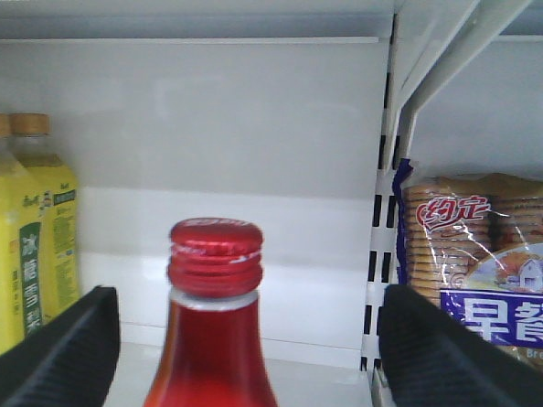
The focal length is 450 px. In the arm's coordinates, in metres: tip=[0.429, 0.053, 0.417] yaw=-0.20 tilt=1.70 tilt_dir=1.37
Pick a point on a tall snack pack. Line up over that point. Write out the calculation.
Tall snack pack: at (29, 144)
Going straight down, the gripper lands at: (250, 394)
Offset right in the image: about -0.180 m
Offset up in the image: about 0.271 m
Image right, in the arm's axes = (cos(yaw), sin(yaw)) = (cos(-0.20), sin(-0.20)) = (0.980, -0.199)
Image up, in the arm's axes = (-sin(yaw), cos(yaw)) = (0.199, 0.980)
Move = offset right * image right + offset up * image up = -0.180 * (0.980, -0.199) + 0.271 * (0.199, 0.980) = (-0.122, 0.301) m
Target = tip + move = (0.429, 0.053) + (-0.122, 0.301) = (0.307, 0.354) m
Distance to move = sqrt((-0.122)^2 + 0.301^2) = 0.325 m
Already lined up (within 0.02 m)? 0.325 >= 0.02, so no
